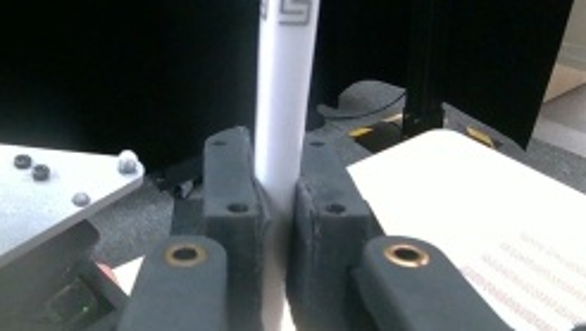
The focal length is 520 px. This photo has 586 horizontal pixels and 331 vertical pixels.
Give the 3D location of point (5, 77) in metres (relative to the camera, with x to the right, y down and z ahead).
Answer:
(-0.629, -0.193, 1.052)

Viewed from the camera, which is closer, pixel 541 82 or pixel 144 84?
pixel 144 84

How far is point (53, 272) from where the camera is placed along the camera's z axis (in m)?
0.149

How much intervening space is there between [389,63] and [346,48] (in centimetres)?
19.2

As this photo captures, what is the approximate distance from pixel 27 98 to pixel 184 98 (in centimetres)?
39.9

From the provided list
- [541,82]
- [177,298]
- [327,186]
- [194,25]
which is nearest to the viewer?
[177,298]

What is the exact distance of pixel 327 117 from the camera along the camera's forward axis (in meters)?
1.753

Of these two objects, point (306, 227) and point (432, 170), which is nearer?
point (306, 227)

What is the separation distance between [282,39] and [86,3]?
1150 mm

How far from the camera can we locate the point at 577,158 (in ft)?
5.533

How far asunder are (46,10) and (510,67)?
1.143m

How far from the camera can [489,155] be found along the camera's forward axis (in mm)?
571

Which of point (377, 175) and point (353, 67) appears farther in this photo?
point (353, 67)

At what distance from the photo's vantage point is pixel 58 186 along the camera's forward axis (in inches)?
5.18

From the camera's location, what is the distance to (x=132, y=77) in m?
1.226

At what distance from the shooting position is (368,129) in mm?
1784

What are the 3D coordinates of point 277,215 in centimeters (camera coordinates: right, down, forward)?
(-0.3, 0.8, 8.8)

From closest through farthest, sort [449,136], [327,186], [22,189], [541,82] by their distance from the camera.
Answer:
[327,186], [22,189], [449,136], [541,82]

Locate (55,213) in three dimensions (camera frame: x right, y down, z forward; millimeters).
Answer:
(-60, 12, 126)

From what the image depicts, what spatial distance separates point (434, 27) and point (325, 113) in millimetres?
430

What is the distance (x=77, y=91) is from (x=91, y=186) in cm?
113.9

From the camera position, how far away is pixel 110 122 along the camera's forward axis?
1.253 metres

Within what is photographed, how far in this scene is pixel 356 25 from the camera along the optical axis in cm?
159.0
